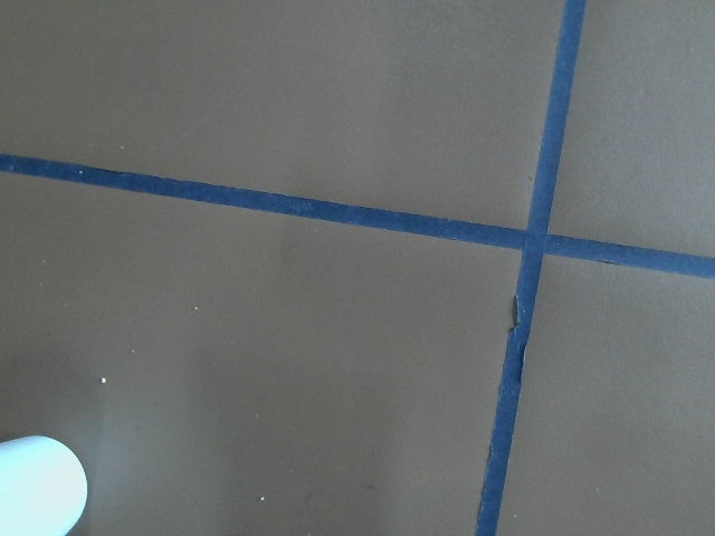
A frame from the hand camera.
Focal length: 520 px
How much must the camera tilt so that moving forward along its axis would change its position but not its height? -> 84 deg.
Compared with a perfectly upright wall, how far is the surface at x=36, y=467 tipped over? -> 5 deg.
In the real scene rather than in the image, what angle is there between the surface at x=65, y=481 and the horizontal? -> 87 deg.
